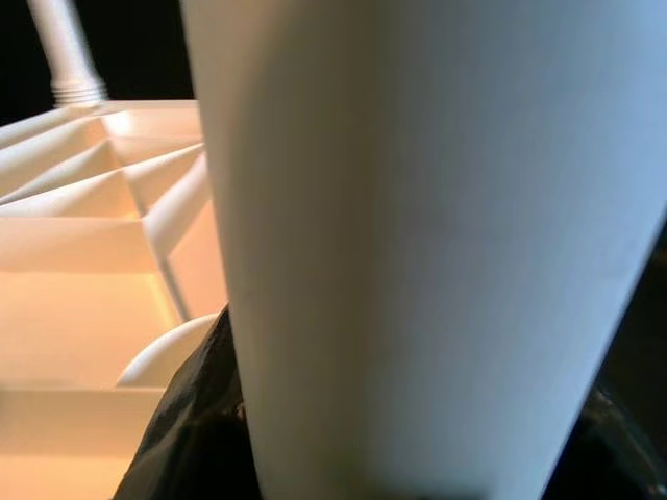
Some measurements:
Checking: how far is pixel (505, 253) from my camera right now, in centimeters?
5.1
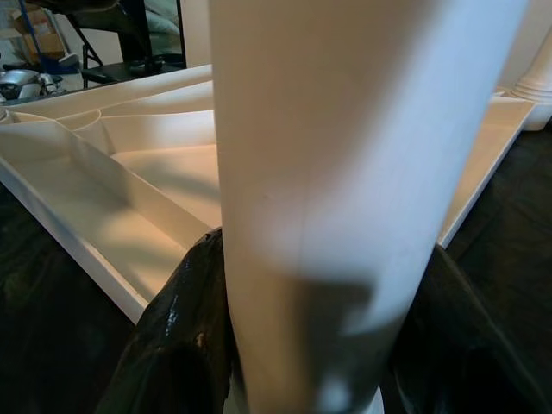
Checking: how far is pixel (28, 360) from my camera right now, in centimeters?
13.7
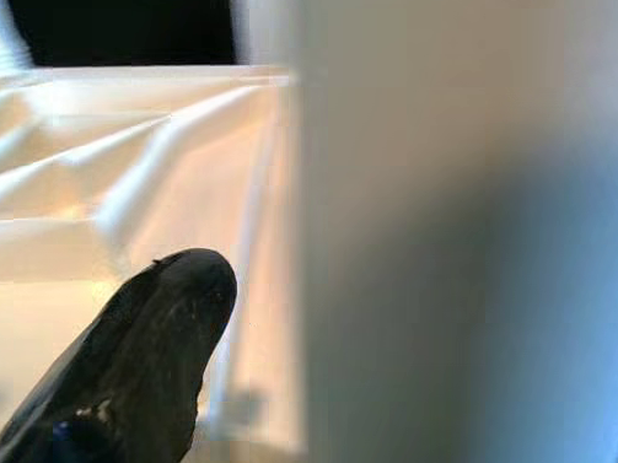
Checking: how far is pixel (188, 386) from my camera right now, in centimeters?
7.9
